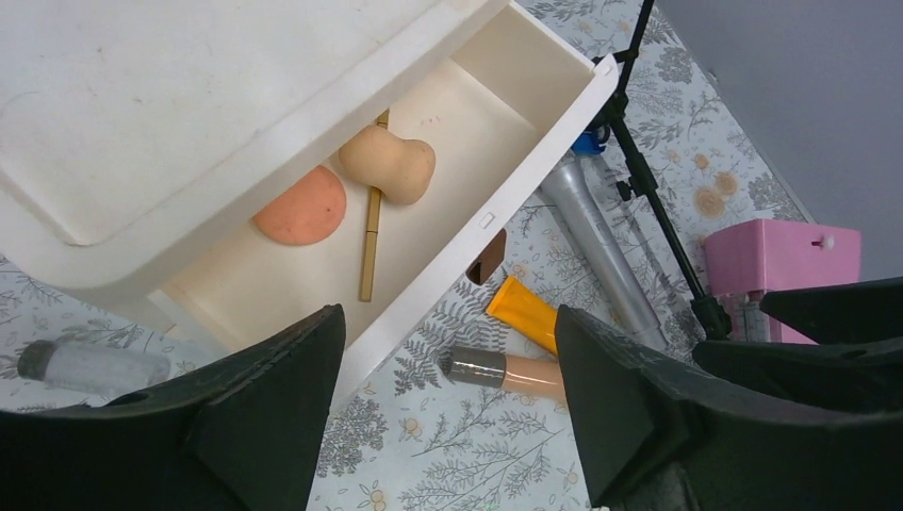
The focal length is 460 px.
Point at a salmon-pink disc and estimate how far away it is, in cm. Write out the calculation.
Location: (300, 205)
Edge pixels: (272, 240), (342, 185)
Size in the image = √((342 - 272)² + (240 - 185)²) = 89 px
Actual size ≈ 5.0 cm
Distance = focal length × actual size / size in the image = 460 × 5.0 / 89 = 25.8 cm
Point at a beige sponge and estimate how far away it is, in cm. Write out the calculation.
Location: (389, 164)
Edge pixels: (372, 187), (402, 138)
Size in the image = √((402 - 372)² + (187 - 138)²) = 57 px
Actual size ≈ 3.2 cm
Distance = focal length × actual size / size in the image = 460 × 3.2 / 57 = 25.8 cm
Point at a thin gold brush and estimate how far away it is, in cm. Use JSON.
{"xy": [371, 250], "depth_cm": 25.9}
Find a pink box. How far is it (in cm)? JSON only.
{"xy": [777, 261], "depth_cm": 41.0}
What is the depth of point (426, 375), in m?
0.407
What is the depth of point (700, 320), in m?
0.439
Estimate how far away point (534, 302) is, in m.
0.432
